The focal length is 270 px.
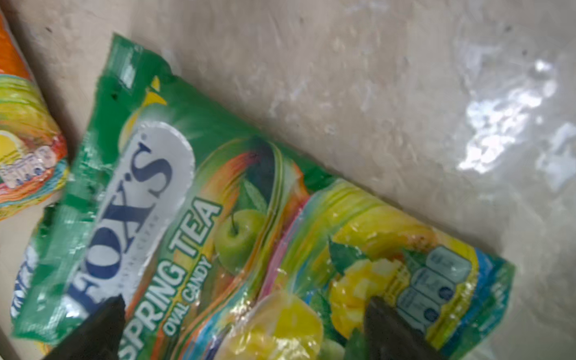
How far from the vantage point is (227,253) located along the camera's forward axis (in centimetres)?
10.2

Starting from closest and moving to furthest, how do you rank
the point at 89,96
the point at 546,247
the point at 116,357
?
the point at 116,357, the point at 546,247, the point at 89,96

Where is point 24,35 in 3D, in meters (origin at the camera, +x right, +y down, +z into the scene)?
(-0.156, -0.080, 0.134)

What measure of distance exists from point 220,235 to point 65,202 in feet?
0.245

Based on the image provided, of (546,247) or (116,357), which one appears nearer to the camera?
(116,357)

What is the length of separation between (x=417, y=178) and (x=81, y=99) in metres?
0.172

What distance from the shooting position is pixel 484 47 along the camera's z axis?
0.092 meters

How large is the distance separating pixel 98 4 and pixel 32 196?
115mm

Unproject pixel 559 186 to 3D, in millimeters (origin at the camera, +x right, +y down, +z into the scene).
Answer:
(82, 1, 100)

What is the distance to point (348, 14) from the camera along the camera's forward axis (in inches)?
3.80

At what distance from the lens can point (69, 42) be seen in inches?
5.02

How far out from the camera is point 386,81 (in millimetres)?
101

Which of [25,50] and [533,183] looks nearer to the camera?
[533,183]

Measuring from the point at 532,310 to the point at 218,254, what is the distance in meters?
0.112

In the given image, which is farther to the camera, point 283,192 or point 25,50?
point 25,50

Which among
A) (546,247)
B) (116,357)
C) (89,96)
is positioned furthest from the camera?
(89,96)

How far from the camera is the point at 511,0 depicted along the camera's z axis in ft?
0.286

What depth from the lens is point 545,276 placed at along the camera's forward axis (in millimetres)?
110

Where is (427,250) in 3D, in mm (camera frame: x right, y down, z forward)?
(43, 20, 98)

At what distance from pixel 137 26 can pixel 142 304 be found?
0.116 meters

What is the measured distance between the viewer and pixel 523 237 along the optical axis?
0.107 m

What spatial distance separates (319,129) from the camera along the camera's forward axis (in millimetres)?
112
